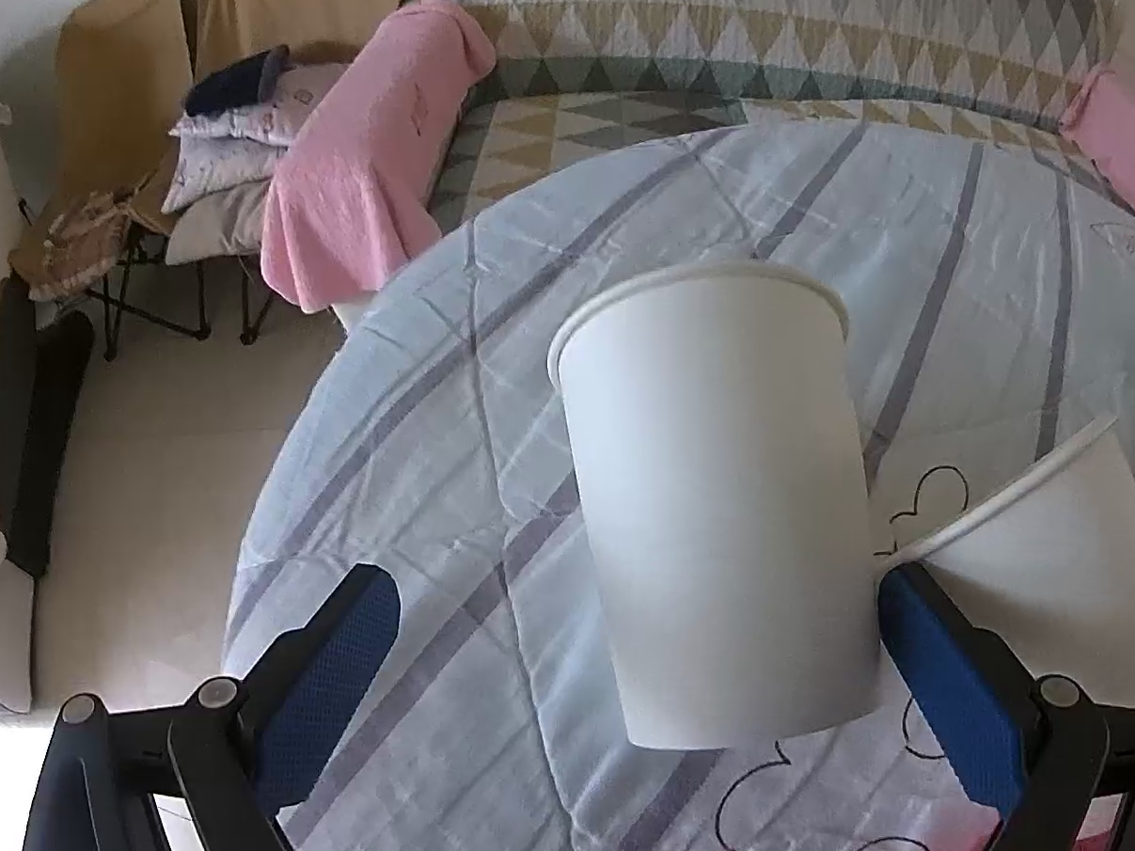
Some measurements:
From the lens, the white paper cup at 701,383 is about 10cm away.
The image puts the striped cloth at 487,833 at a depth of 11cm.
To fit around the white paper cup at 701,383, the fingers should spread 6cm.
